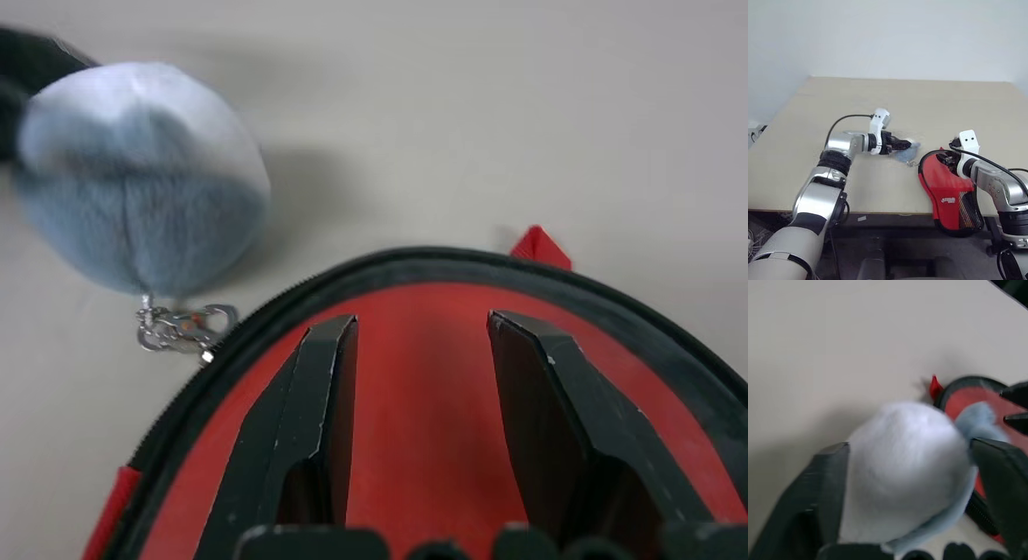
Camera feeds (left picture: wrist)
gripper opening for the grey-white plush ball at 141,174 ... 0.068 metres
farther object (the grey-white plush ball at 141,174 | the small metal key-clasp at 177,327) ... The small metal key-clasp
